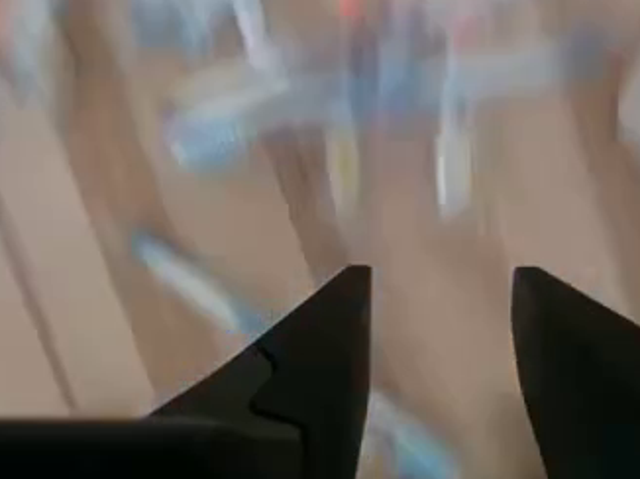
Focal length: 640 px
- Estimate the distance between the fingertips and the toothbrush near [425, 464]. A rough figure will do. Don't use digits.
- Eight inches.
